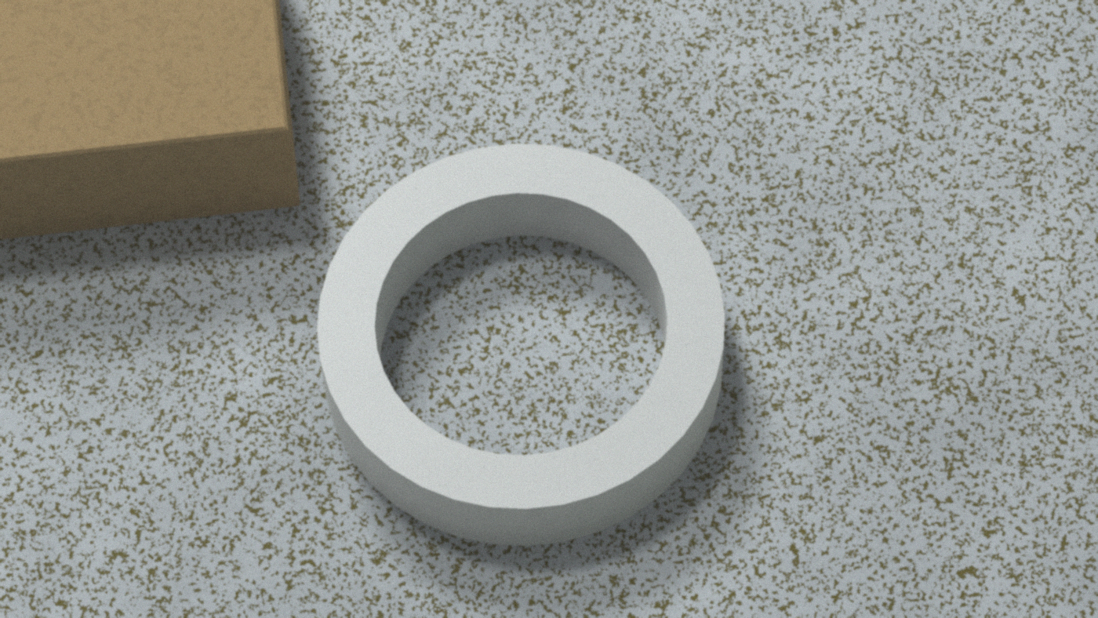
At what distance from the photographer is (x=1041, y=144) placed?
1.010 m

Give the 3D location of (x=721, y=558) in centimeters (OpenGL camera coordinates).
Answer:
(4.5, -6.4, -95.7)

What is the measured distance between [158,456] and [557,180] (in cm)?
12.8

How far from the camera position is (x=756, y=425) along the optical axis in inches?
38.34

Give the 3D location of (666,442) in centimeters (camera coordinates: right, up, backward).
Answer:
(3.0, -3.4, -94.6)

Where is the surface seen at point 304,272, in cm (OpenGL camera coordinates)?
(-6.6, 1.0, -99.6)

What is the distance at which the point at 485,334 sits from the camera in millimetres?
987

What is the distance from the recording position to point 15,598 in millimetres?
955

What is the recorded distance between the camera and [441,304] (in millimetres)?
991

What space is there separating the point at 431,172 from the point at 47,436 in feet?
0.403

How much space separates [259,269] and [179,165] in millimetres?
39

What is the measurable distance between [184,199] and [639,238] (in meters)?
0.124

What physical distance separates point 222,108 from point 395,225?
0.055 m

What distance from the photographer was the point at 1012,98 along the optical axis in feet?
3.336

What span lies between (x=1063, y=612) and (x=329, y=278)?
8.21 inches

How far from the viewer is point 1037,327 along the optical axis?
3.233ft

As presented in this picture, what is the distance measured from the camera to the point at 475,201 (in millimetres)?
978

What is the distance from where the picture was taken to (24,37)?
98.0 centimetres
